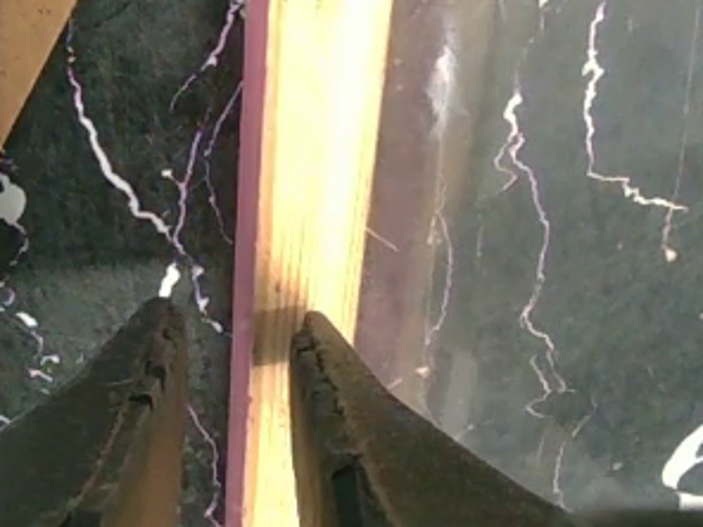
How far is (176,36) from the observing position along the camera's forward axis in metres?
0.142

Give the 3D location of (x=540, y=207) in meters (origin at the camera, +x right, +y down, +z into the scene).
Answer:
(0.031, -0.009, 0.174)

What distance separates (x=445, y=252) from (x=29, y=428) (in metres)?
0.094

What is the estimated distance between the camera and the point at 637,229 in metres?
0.181

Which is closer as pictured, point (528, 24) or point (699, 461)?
point (528, 24)

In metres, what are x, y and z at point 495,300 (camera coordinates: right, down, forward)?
(0.025, 0.006, 0.183)

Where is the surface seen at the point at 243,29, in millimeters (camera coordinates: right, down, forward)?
(-15, -33, 143)

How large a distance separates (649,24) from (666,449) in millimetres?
95

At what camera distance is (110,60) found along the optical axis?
14.2cm

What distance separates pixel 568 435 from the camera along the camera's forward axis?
0.207 metres

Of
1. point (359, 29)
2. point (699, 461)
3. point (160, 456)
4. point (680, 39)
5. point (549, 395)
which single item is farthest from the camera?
point (699, 461)

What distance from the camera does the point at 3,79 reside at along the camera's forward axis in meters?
0.139

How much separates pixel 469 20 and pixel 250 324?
0.056m

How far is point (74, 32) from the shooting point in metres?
0.138

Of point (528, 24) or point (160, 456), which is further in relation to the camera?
point (528, 24)

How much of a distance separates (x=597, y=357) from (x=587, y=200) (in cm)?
3.6

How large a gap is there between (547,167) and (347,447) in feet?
0.294

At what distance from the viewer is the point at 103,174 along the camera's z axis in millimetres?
152

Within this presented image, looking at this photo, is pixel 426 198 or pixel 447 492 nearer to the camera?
pixel 447 492

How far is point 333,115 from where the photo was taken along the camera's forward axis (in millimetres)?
144

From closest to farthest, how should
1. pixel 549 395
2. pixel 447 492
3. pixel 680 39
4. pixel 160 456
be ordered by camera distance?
1. pixel 447 492
2. pixel 160 456
3. pixel 680 39
4. pixel 549 395

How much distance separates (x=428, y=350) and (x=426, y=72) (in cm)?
5.4

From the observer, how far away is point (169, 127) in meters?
0.150
